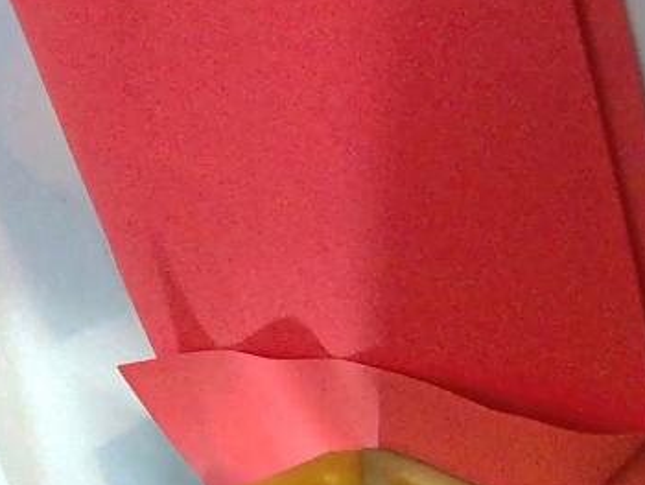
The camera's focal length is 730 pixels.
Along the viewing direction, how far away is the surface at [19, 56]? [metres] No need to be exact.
roughly 0.14 m
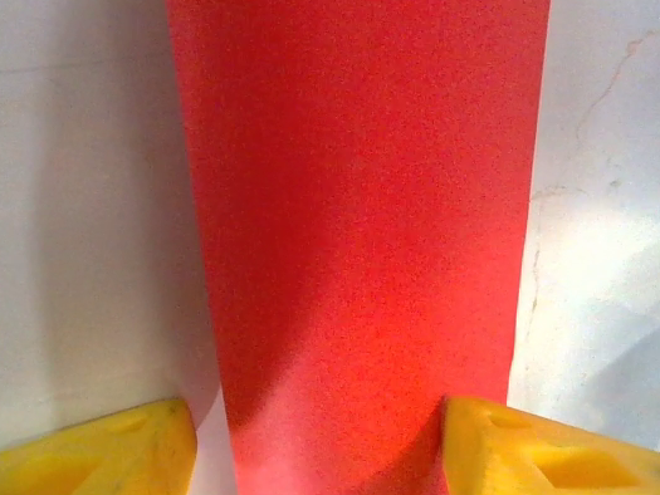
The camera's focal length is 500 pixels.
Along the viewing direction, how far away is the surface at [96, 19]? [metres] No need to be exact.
roughly 0.06 m
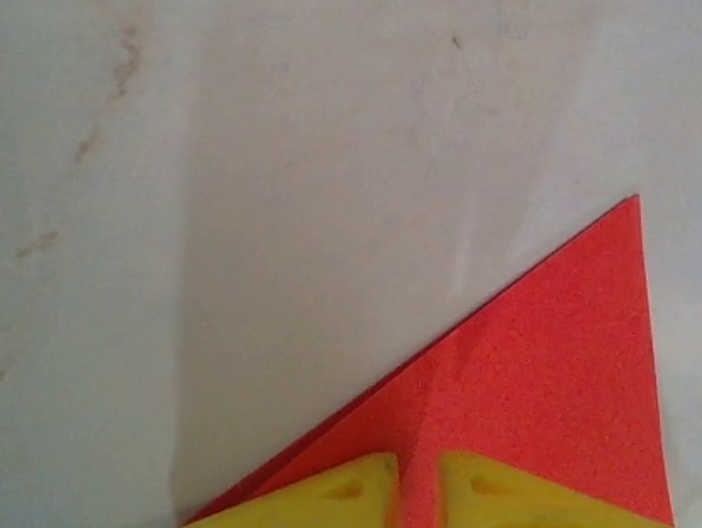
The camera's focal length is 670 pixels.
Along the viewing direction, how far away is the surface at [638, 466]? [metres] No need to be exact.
roughly 0.14 m
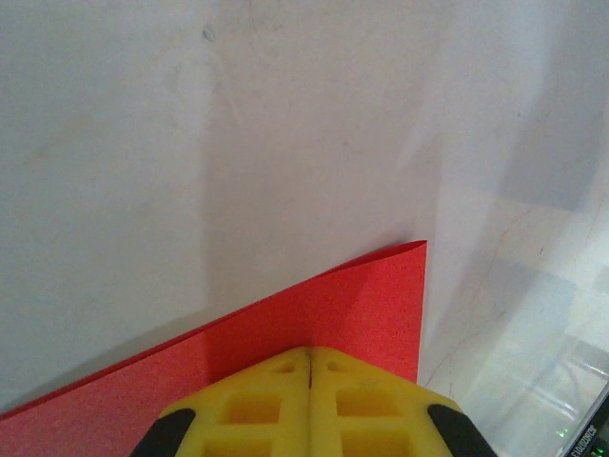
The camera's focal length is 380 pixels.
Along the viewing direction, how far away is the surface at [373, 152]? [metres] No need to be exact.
roughly 0.09 m
